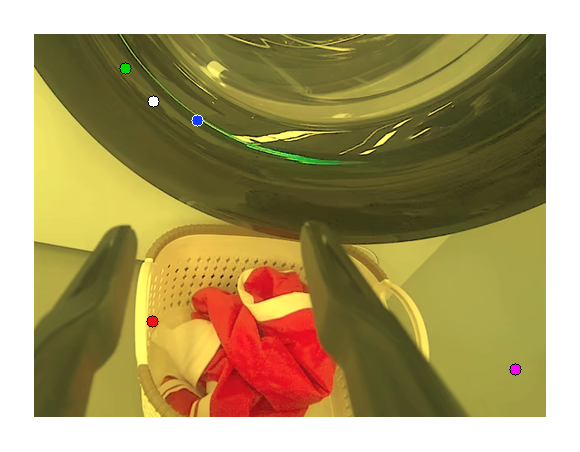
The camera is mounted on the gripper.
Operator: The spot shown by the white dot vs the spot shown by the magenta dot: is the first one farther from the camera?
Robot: no
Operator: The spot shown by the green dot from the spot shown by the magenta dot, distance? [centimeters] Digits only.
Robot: 66.2
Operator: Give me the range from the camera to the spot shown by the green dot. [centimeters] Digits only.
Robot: 30.9
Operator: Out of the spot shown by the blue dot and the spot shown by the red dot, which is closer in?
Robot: spot shown by the blue dot
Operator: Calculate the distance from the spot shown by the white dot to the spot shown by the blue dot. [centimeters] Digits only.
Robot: 4.1
